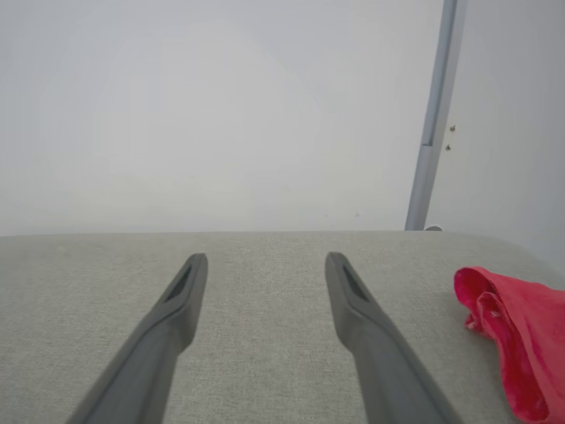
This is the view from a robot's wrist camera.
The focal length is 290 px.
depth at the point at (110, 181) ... 58.0 centimeters
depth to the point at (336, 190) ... 62.0 centimeters
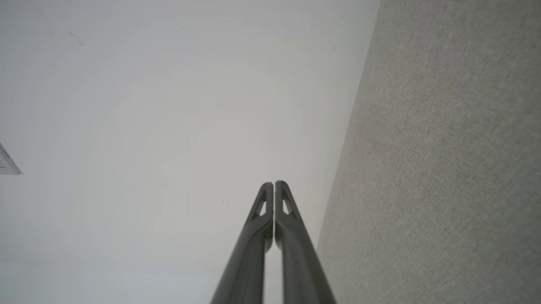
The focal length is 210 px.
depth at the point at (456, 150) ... 15.3 centimeters
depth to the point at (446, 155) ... 16.2 centimeters
